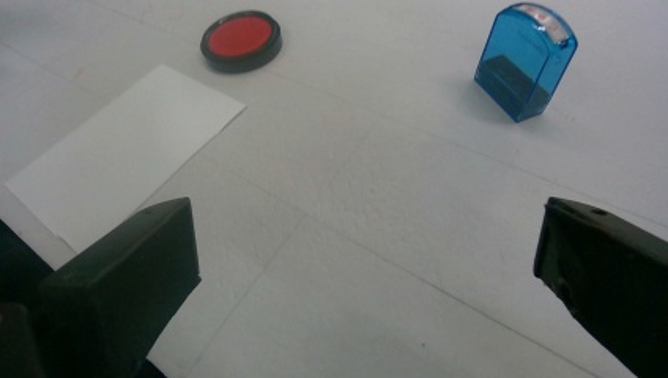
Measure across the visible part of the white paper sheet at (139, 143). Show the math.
Actual size ≈ 14.9 cm
Opposite edges: (41, 219), (212, 88)
Size in pixels = √((212 − 41)² + (219 − 88)²) = 215 px
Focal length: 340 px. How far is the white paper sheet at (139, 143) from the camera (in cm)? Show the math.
Depth = focal length × actual size ÷ size in pixels = 340 × 14.9 ÷ 215 = 23.6 cm
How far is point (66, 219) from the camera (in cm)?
22.3
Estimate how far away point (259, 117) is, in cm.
25.4
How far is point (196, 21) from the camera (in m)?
0.333
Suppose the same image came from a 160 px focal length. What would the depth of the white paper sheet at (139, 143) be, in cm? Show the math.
Depth = focal length × actual size ÷ size in pixels = 160 × 14.9 ÷ 215 = 11.1 cm
